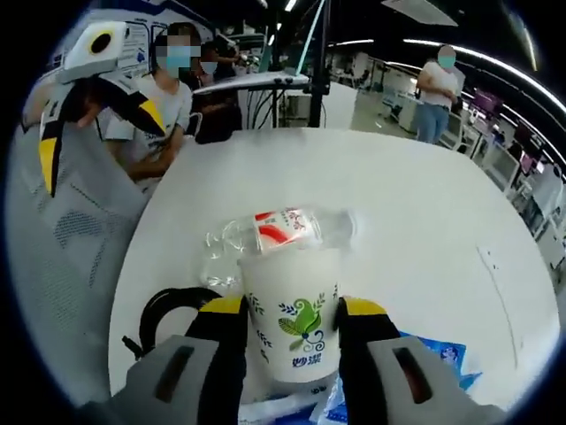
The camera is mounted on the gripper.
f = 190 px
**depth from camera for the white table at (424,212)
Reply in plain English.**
The white table at (424,212) appears at a camera distance of 26.9cm.

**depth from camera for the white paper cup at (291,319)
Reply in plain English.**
The white paper cup at (291,319) appears at a camera distance of 8.8cm.

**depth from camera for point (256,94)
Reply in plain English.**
Point (256,94) appears at a camera distance of 136.3cm.

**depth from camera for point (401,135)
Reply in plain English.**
Point (401,135) appears at a camera distance of 266.7cm.

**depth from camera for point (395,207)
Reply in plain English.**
Point (395,207) appears at a camera distance of 27.3cm.

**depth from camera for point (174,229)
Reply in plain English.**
Point (174,229) appears at a camera distance of 22.3cm.

